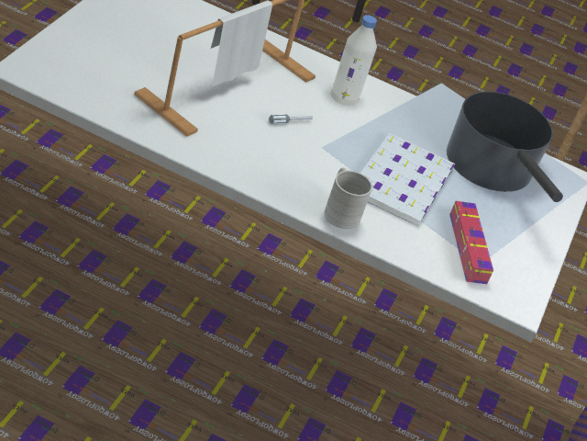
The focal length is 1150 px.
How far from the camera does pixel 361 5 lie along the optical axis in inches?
165.85

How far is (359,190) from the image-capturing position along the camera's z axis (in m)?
2.241

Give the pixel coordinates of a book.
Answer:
(405, 178)

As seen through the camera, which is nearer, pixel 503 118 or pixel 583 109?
pixel 503 118

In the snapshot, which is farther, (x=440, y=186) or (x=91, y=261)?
(x=91, y=261)

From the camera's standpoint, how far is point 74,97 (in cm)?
233.0

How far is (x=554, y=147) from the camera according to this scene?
3951 mm

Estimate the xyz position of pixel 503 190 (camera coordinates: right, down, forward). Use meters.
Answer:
(0.441, -0.063, 2.430)

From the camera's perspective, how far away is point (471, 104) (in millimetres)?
2491

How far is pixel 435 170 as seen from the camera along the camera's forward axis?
2405 millimetres

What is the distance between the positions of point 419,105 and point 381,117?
121 millimetres

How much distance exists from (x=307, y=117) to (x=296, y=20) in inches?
9.16

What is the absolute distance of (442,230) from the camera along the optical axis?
229.0 centimetres

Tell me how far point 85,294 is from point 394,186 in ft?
3.254

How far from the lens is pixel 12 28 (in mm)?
3725

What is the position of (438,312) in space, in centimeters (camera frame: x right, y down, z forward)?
(40.4, 25.6, 320.3)

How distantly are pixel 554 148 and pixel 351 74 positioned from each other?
5.428 feet

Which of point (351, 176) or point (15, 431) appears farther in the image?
point (15, 431)

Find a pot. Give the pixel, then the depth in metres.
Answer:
(505, 130), 2.551 metres
